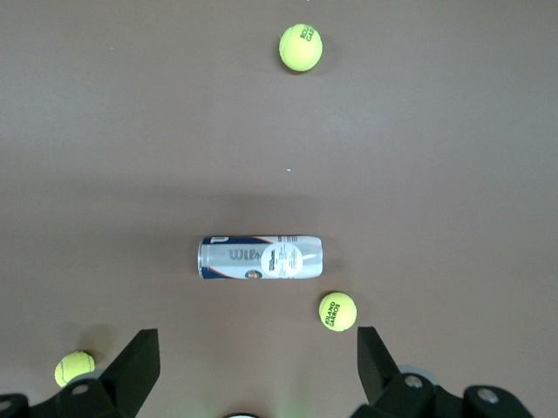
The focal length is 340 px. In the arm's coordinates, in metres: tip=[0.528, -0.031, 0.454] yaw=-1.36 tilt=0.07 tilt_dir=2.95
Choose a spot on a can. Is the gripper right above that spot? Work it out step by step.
Can: pixel (253, 256)
Going straight down, the gripper lands at: (279, 198)
Error right in the image ≈ -0.043 m
Error up in the image ≈ -0.089 m
Image right, in the arm's axes = (cos(yaw), sin(yaw)) = (cos(-1.36), sin(-1.36)) = (0.209, -0.978)
Image up, in the arm's axes = (-sin(yaw), cos(yaw)) = (0.978, 0.209)
Move = error right · image right + error up · image up = -0.043 · (0.209, -0.978) + (-0.089) · (0.978, 0.209) = (-0.096, 0.023) m
New position = tip + move = (0.528, -0.031) + (-0.096, 0.023) = (0.432, -0.008) m
Distance to move = √((-0.096)² + 0.023²) = 0.099 m
Lined up (within 0.02 m)? 0.099 ≥ 0.02, so no
